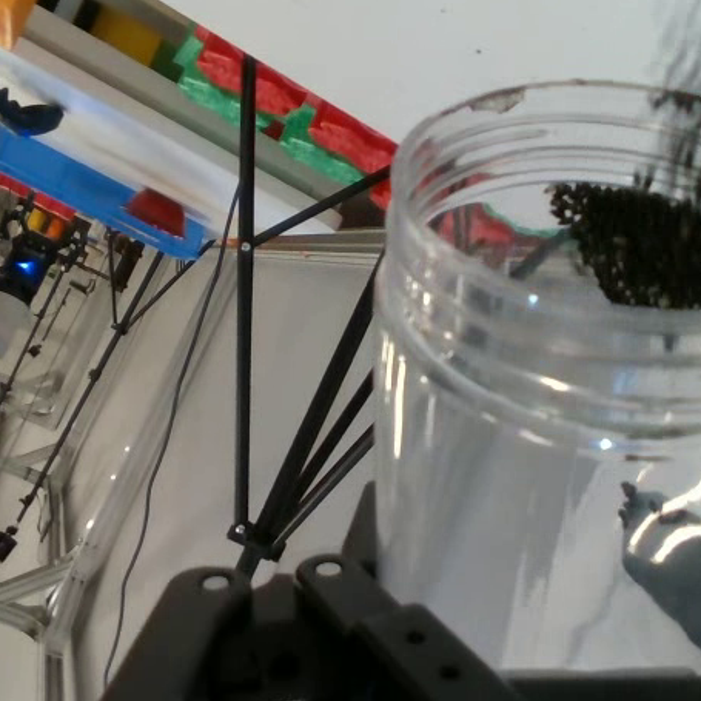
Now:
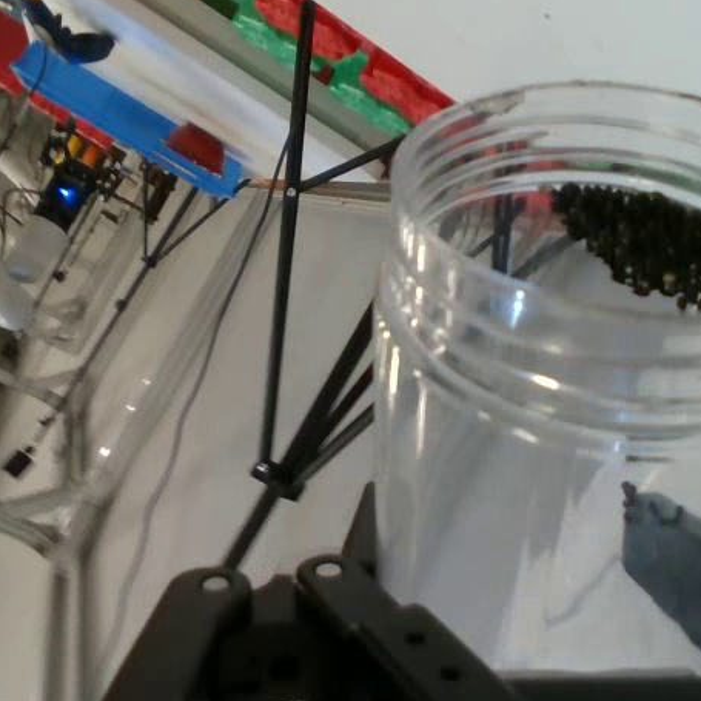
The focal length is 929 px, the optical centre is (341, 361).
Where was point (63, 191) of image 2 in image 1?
[22, 264]
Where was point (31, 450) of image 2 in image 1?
[14, 531]
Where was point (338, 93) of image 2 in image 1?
[288, 147]
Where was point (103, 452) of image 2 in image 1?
[89, 525]
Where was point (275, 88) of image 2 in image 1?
[225, 147]
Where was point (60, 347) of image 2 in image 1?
[38, 422]
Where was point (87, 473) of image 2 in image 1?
[72, 549]
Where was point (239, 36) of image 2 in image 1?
[185, 97]
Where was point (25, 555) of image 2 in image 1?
[17, 639]
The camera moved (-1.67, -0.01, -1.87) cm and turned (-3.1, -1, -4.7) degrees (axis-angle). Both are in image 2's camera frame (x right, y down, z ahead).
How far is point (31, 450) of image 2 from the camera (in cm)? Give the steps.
In image 1: (14, 531)
Lens distortion: small
Without the rotation = (14, 531) rotated by (3.1, 1, 4.7) degrees = (24, 452)
Disparity in x = 24 - 31 = -7 px, too small to triangulate
Estimated depth: about 431.9 cm
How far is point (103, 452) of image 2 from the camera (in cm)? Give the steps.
In image 1: (89, 525)
Lens distortion: small
Without the rotation = (89, 525) rotated by (3.1, 1, 4.7) degrees = (98, 453)
Disparity in x = 98 - 103 = -5 px, too small to triangulate
Estimated depth: about 344.1 cm
